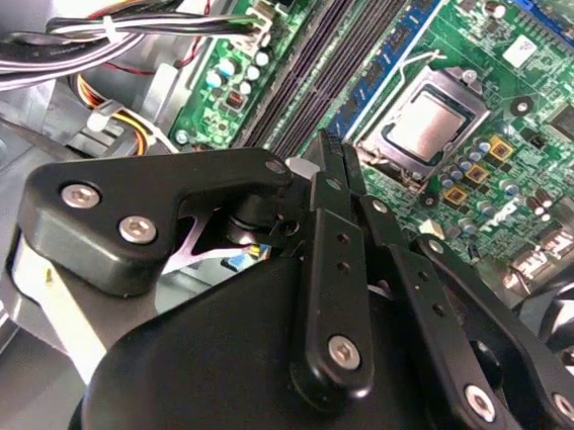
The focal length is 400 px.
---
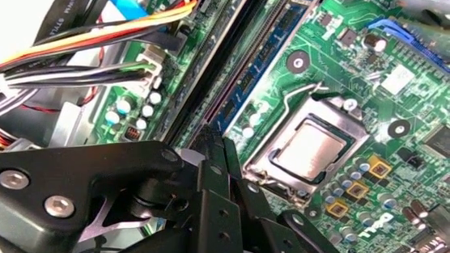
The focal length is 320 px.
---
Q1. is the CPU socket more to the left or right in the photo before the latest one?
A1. right

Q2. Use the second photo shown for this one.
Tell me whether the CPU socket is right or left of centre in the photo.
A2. right

